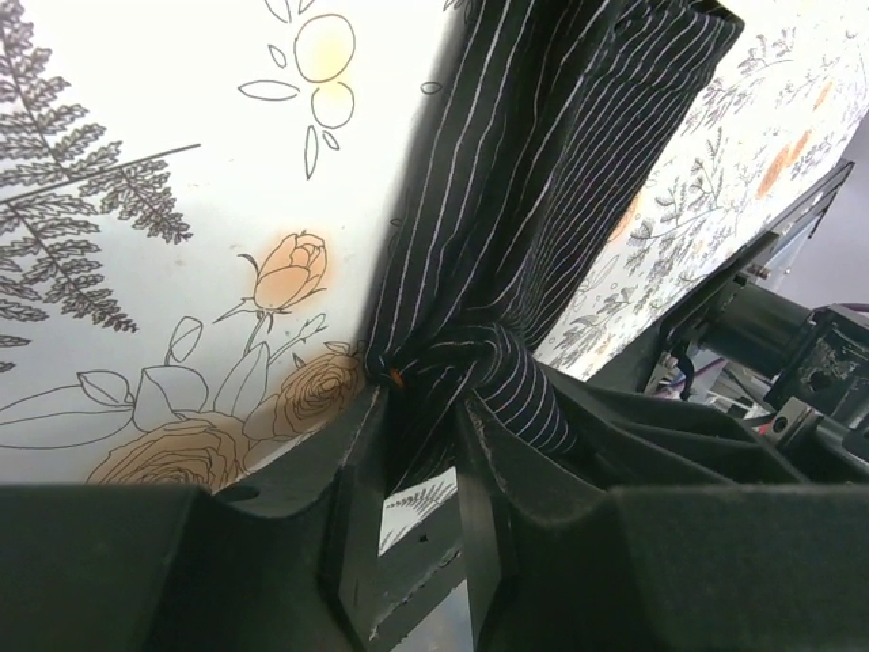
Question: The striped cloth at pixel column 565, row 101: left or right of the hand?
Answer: right

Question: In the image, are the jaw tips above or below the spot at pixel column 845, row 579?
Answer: above

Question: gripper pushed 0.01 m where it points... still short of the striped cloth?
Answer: yes

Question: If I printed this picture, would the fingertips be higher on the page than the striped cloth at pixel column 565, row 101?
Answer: no

